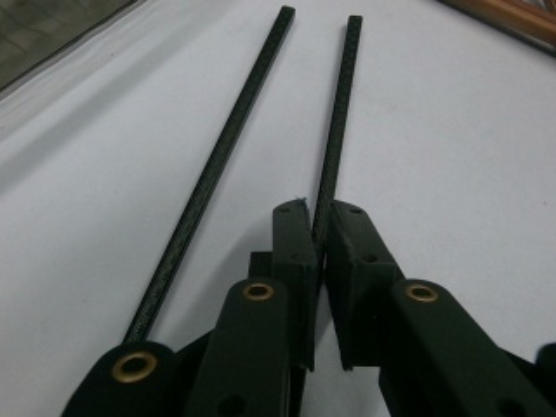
[request] How far off is the spot at pixel [344, 37] from whoever took this picture?
[1] 11.7 centimeters
[2] 8.3 centimeters
[3] 23.1 centimeters
[4] 16.4 centimeters
[reply] 4
[request] How far off is the spot at pixel [377, 193] from whoever took this picture?
[1] 22.9 centimeters
[2] 40.8 centimeters
[3] 12.9 centimeters
[4] 72.5 centimeters
[reply] 3
[request] How far off is the spot at pixel [393, 240] from whoever took this picture?
[1] 12.1 centimeters
[2] 6.3 centimeters
[reply] 1
[request] How far off is the spot at pixel [0, 49] from whoever took this picture?
[1] 20.4 centimeters
[2] 12.5 centimeters
[3] 53.8 centimeters
[4] 33.1 centimeters
[reply] 2
